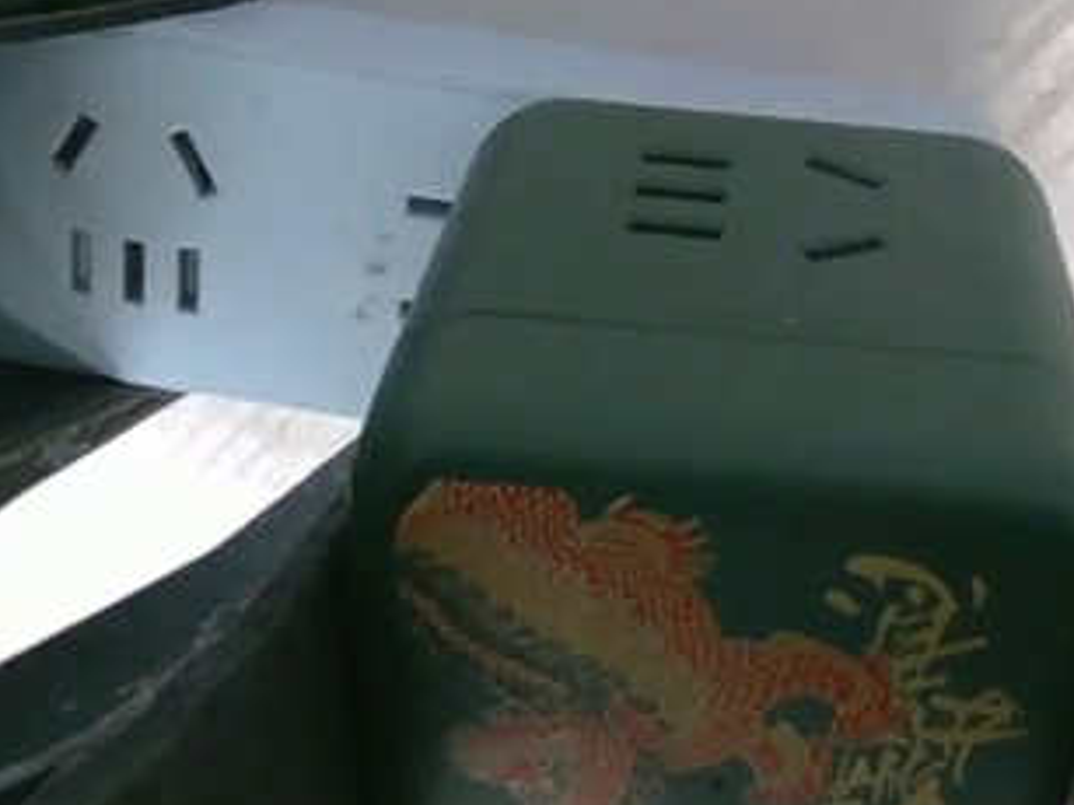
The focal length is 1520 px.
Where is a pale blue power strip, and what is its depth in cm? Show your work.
Pixel: (124, 201)
Edge pixels: (205, 390), (260, 5)
Size in pixels = √((260 − 205)² + (390 − 5)²) = 389 px
Real size ≈ 4.5 cm
Distance from the camera = focal length × real size / size in pixels = 1520 × 4.5 / 389 = 17.6 cm
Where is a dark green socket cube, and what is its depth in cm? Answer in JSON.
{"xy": [743, 558], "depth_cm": 10.2}
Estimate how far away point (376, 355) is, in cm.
17.4
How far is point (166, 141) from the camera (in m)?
0.168
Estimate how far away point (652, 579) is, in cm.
10.3
